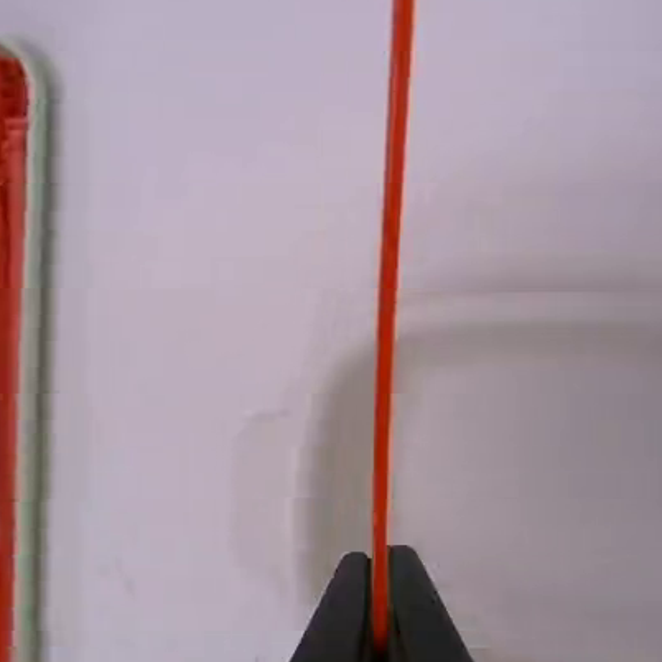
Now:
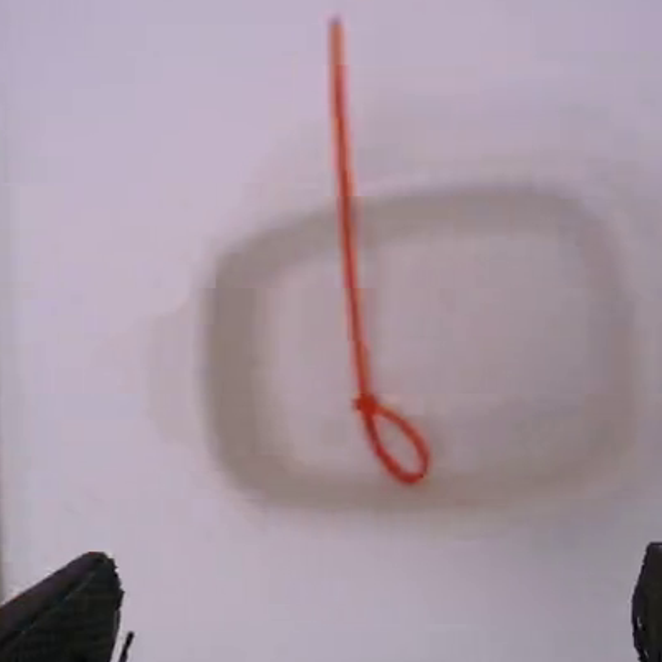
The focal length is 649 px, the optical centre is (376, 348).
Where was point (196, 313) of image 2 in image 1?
[306, 430]
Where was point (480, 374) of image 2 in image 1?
[659, 563]
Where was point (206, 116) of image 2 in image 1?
[341, 135]
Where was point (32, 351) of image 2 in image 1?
[96, 387]
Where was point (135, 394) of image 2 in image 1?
[212, 469]
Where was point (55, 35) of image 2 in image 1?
out of view
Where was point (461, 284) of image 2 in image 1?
[657, 440]
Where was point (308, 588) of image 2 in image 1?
out of view
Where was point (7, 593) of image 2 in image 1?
[47, 649]
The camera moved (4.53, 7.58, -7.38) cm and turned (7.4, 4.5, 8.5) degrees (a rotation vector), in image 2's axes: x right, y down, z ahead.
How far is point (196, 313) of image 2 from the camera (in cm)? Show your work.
Match in image 1: (306, 430)
Lens distortion: small
Corrected for the turn = (306, 430) rotated by (-7.4, -4.5, -8.5) degrees = (271, 532)
Shift in y = 532 - 313 = 219 px
Pixels from centre = 532 - 348 = 184 px
Depth = (focal length × move down - pixels from centre × move ahead) / shift = (649 × 7.58 - 184 × (-7.38)) / 219 = (4919.42 - (-1357.92)) / 219 = 6277.34 / 219 = 28.7 cm
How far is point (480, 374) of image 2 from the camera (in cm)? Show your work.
Match in image 1: (659, 563)
Lens distortion: small
Corrected for the turn = (659, 563) rotated by (-7.4, -4.5, -8.5) degrees = (647, 609)
Shift in y = 609 - 374 = 235 px
Pixels from centre = 609 - 348 = 261 px
Depth = (focal length × move down - pixels from centre × move ahead) / shift = (649 × 7.58 - 261 × (-7.38)) / 235 = (4919.42 - (-1926.18)) / 235 = 6845.6 / 235 = 29.1 cm
